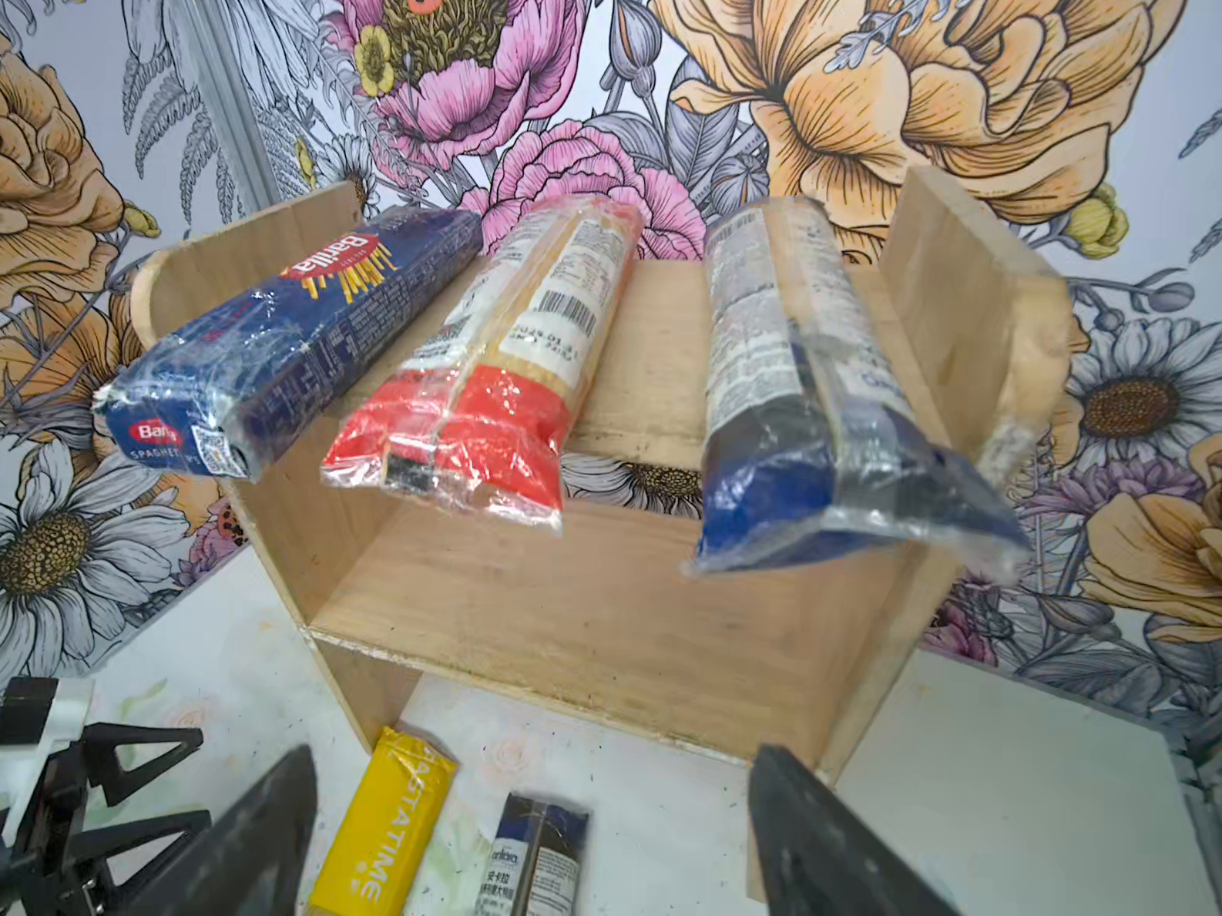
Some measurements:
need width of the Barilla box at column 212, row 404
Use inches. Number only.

2.4

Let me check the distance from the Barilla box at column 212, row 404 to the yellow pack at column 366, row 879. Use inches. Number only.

17.2

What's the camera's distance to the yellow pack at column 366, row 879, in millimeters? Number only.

449

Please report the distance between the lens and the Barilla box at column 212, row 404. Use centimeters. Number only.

18.9

